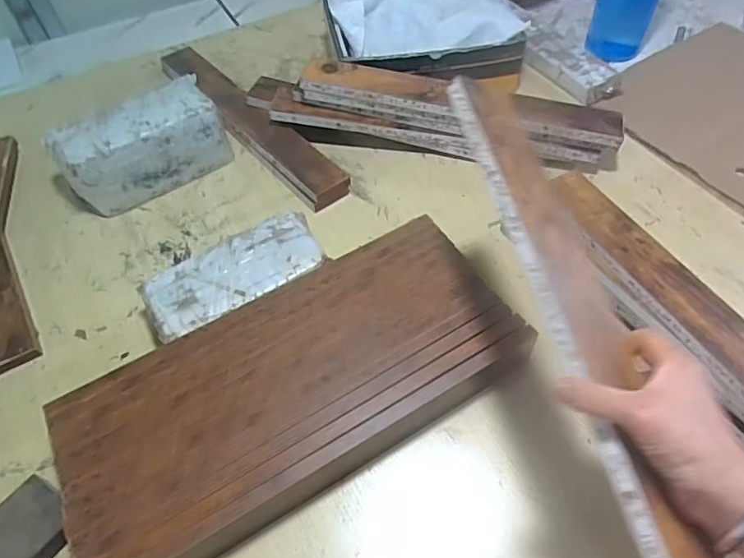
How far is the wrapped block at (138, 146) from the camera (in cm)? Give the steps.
Opposite edges: (63, 177), (218, 112)
Real size ≈ 24.2 cm
Apparent size = √((218 - 63)² + (177 - 112)²) = 168 px
Focal length ≈ 520 px
Distance from the camera = focal length · real size / apparent size = 520 · 24.2 / 168 = 74.9 cm
